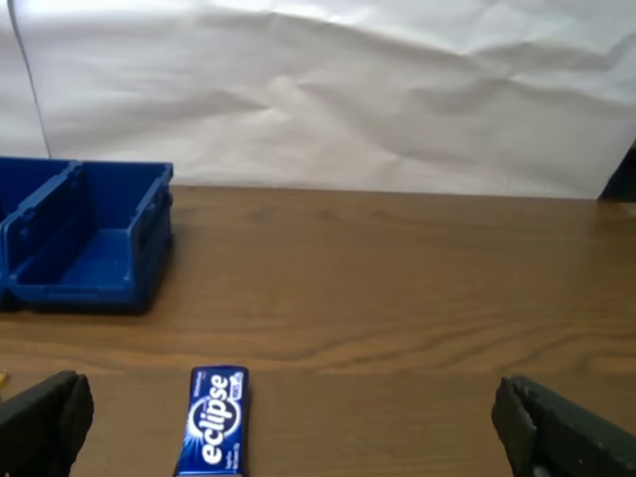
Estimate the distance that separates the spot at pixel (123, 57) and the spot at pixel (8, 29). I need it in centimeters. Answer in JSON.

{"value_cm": 12.8}

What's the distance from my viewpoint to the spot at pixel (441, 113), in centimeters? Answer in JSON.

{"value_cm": 59.7}

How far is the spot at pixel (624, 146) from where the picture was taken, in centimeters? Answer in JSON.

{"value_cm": 65.1}

